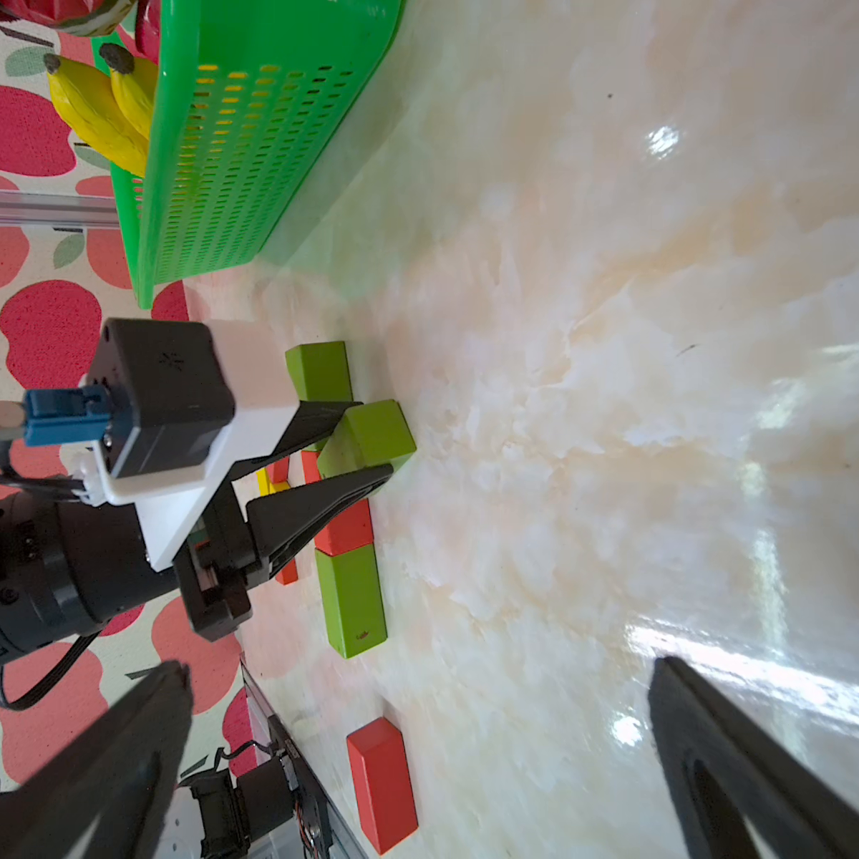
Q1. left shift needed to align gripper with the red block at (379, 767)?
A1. Yes

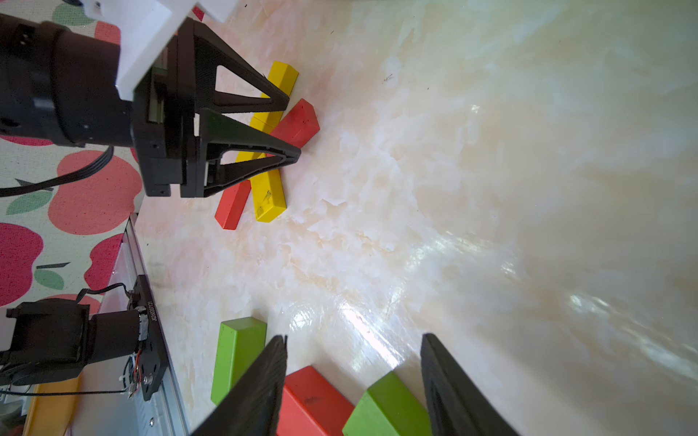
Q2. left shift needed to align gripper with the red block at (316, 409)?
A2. Yes

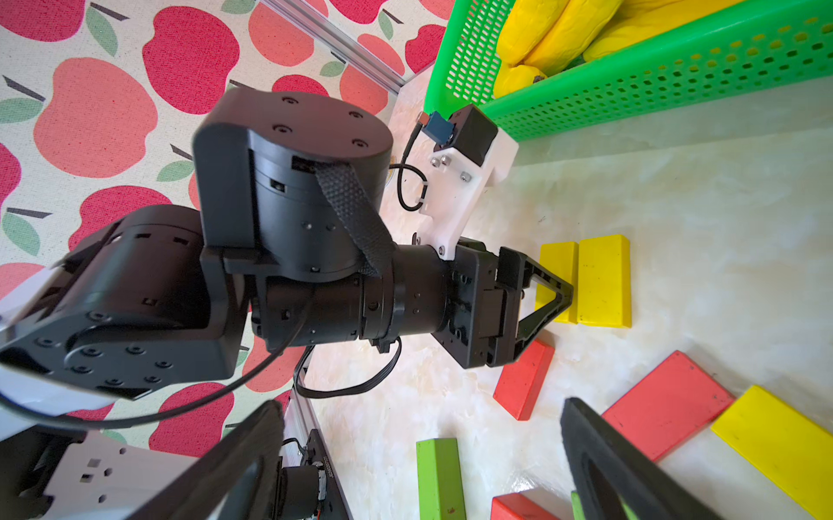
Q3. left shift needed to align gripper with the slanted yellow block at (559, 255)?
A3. No

